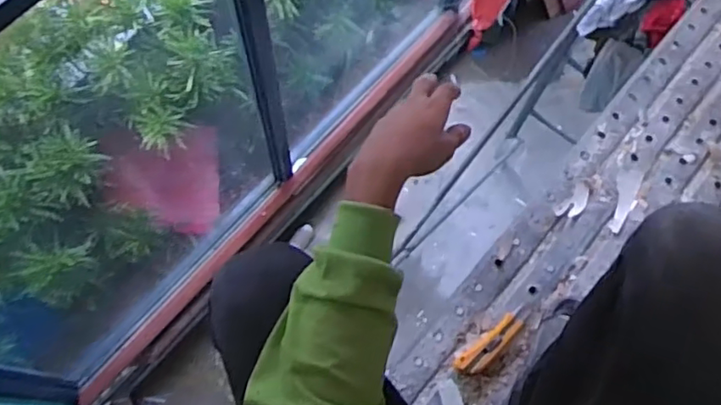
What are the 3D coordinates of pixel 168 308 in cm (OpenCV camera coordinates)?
(-76.5, 42.4, 245.5)

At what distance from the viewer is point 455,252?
2.687 m

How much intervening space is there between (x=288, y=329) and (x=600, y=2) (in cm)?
149.8

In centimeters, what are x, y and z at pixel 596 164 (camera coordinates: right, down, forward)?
(40.8, -6.5, 106.6)

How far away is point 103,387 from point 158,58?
4.147 feet

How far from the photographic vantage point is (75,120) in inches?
93.09

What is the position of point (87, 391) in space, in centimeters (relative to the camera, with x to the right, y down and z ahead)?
(-100.4, 69.5, 227.0)

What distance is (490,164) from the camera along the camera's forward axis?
8.748ft

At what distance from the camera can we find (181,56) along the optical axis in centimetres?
236.1

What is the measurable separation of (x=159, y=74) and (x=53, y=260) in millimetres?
815

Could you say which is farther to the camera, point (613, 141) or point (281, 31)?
point (281, 31)

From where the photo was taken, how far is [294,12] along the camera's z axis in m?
2.614

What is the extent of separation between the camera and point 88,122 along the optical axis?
7.876ft

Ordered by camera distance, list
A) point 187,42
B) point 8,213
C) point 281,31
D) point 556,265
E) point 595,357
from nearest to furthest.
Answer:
point 595,357
point 556,265
point 8,213
point 187,42
point 281,31

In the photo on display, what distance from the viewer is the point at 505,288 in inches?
38.82

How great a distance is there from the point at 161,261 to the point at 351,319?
2228 mm

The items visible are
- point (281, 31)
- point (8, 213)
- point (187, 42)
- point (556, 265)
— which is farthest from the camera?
point (281, 31)

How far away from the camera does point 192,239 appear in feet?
8.648

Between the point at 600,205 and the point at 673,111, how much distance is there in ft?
0.798

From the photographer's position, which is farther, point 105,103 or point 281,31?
point 281,31

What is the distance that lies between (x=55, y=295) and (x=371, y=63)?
5.326ft

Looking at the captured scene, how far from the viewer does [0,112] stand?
225.5cm

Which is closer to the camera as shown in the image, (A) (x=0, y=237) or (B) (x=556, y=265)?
(B) (x=556, y=265)
